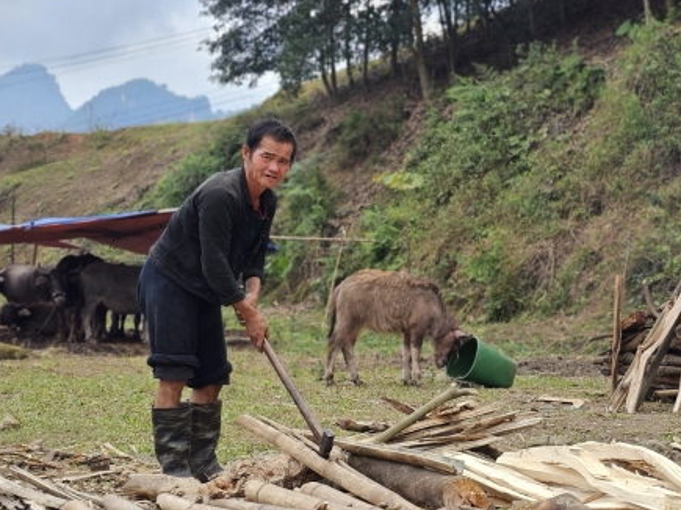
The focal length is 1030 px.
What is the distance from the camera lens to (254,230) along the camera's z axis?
6018mm

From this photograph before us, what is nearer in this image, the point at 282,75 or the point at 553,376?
the point at 553,376

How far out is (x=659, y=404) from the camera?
9.51 m

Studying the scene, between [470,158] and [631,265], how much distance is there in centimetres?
687

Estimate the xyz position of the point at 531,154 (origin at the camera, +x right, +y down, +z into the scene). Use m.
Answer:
(4.10, -2.17, 21.94)

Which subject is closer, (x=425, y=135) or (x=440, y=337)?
(x=440, y=337)

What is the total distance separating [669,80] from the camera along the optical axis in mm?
19606

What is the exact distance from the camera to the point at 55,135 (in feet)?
158

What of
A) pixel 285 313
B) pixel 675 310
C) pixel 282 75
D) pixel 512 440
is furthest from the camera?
pixel 282 75

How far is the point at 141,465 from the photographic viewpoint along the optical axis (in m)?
6.43

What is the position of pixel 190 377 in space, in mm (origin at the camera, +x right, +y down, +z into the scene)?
(-873, 714, 5989)

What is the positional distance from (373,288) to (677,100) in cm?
988

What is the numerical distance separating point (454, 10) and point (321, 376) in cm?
1908

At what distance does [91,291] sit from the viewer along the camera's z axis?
61.8 feet

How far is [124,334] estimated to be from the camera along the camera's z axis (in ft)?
65.6

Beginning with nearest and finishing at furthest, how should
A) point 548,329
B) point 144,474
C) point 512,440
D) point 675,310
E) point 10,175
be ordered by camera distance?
point 144,474 < point 512,440 < point 675,310 < point 548,329 < point 10,175

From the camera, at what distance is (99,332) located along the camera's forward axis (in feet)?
62.6

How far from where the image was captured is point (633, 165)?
19.2m

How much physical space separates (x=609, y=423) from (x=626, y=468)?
3.24 metres

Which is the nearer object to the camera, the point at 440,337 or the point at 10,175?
the point at 440,337

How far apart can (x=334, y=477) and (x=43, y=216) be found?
120ft

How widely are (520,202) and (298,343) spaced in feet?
19.6

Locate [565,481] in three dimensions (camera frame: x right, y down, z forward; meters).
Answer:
(1.01, 1.02, 4.59)
